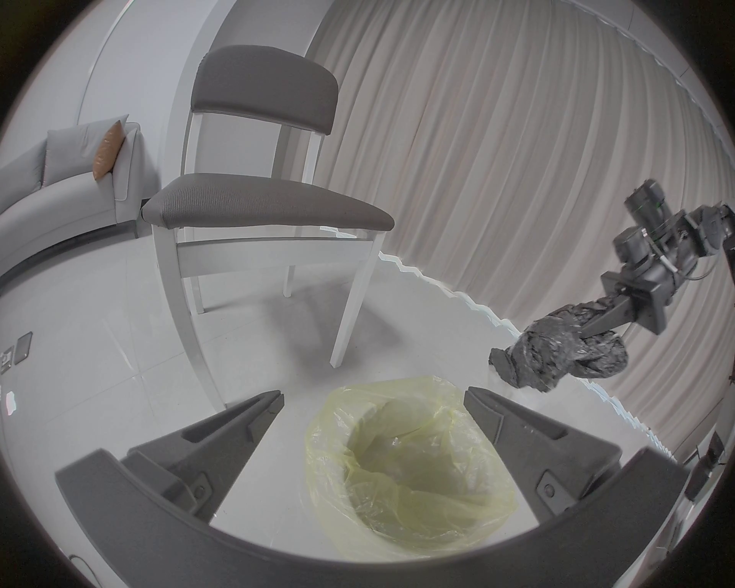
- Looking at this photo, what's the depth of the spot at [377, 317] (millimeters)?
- ~851 millimeters
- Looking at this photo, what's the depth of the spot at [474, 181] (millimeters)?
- ~1034 millimeters
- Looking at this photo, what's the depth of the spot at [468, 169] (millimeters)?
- ~1026 millimeters
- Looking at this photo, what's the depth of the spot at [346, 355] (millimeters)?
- ~627 millimeters
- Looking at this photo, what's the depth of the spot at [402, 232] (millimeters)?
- ~1427 millimeters
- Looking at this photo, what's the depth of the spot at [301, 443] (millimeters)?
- ~364 millimeters
